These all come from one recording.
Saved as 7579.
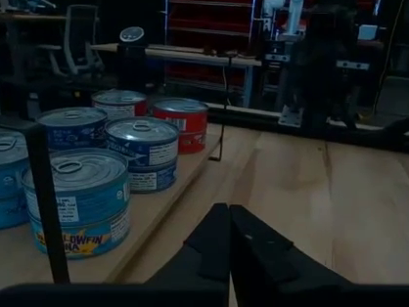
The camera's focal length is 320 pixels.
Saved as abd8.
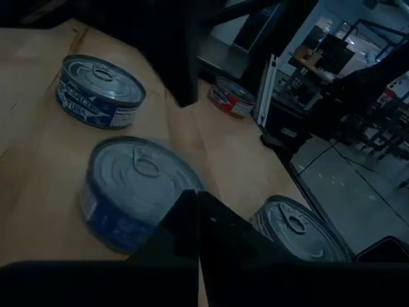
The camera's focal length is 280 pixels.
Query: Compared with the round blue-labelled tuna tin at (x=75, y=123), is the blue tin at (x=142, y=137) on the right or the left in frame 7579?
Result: right
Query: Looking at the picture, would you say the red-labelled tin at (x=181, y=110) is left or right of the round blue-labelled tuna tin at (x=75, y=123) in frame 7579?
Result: right
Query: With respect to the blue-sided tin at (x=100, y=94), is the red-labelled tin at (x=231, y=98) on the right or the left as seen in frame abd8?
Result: right
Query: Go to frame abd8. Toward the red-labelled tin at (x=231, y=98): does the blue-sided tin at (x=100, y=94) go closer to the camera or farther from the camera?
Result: farther
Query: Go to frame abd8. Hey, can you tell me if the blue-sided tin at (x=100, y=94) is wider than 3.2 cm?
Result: yes
